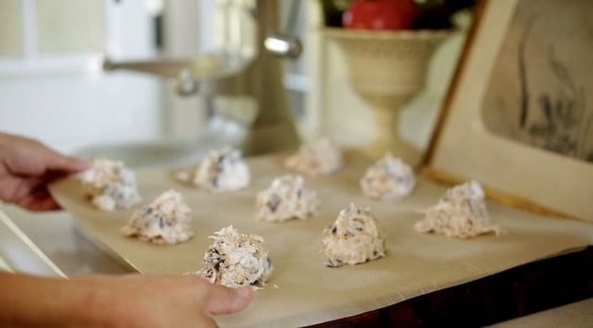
From end to end, how long is the cookie dough ball at <459, 214>?
A: 222 millimeters B: 467 millimeters C: 50 millimeters D: 105 millimeters
-> C
What's the z-distance of the cookie dough ball at <459, 214> from the camera?
A: 2230 millimeters B: 1352 millimeters C: 819 millimeters D: 3678 millimeters
-> C
